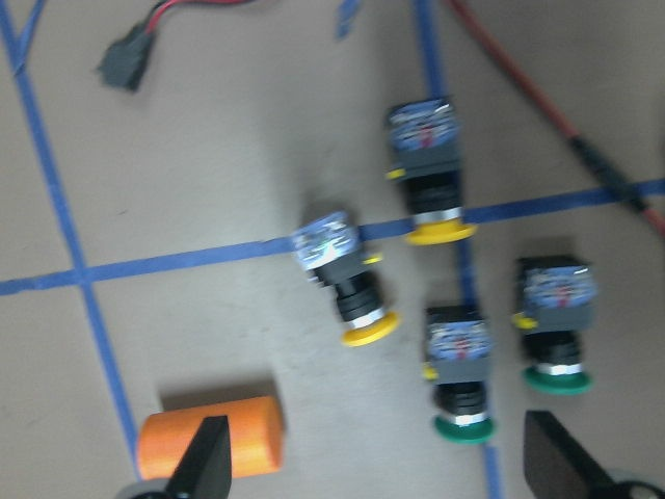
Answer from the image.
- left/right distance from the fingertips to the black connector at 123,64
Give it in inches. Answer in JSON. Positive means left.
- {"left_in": 5}
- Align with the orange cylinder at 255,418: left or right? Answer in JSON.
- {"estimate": "left"}
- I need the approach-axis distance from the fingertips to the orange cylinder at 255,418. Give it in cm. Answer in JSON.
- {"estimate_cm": 12}
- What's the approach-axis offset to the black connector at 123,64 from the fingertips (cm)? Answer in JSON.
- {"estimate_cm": 12}
